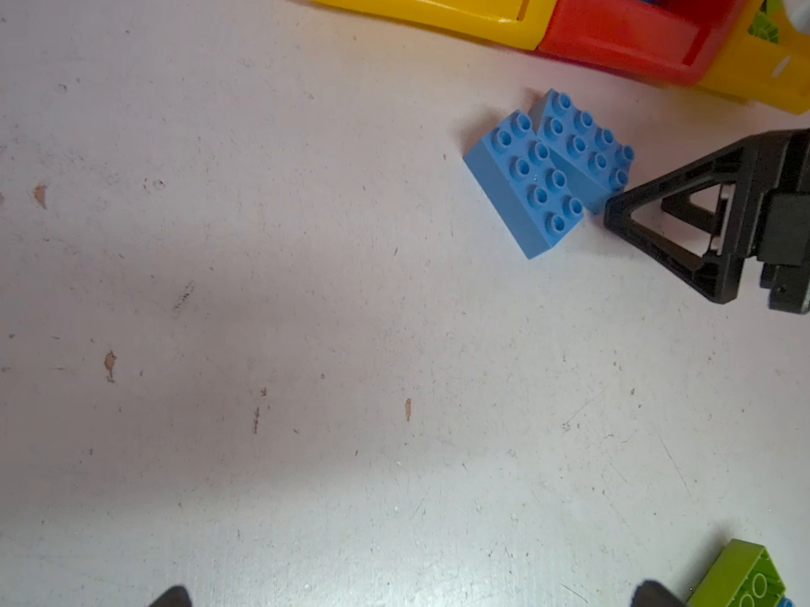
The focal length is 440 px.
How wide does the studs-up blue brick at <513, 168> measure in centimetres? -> 3.7
